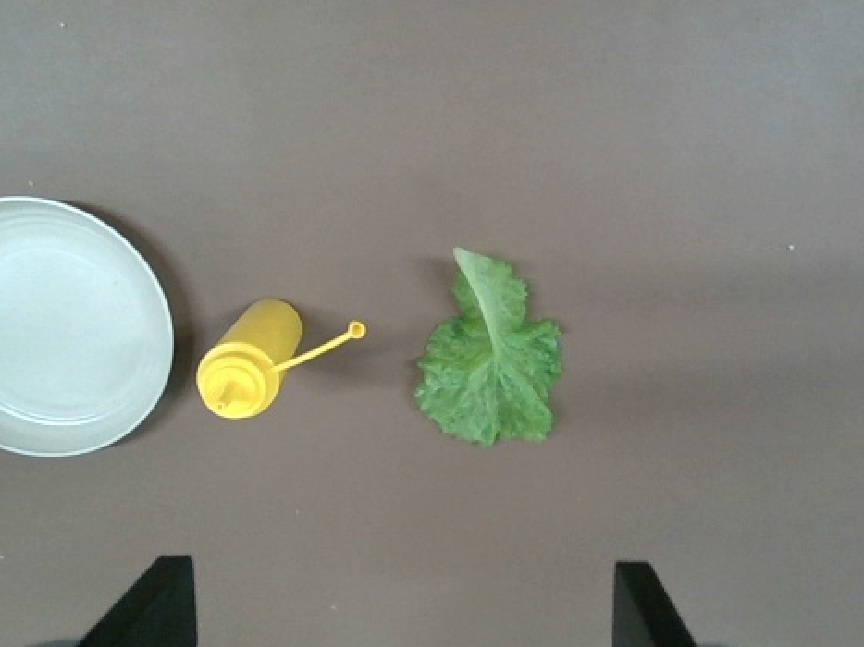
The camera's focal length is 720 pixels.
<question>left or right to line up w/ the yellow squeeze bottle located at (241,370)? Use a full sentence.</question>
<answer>Relative to my fingers, the yellow squeeze bottle located at (241,370) is on my left.</answer>
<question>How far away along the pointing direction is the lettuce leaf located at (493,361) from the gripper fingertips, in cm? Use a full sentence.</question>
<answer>Counting only the direction the gripper points, the lettuce leaf located at (493,361) is ahead of the jaw tips by 38.7 cm.</answer>
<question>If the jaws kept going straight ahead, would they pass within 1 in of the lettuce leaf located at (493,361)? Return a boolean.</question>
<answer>false</answer>
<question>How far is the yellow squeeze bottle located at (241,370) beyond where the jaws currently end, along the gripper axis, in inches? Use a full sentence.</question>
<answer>Counting only the direction the gripper points, the yellow squeeze bottle located at (241,370) is ahead of the jaw tips by 9.9 in.</answer>
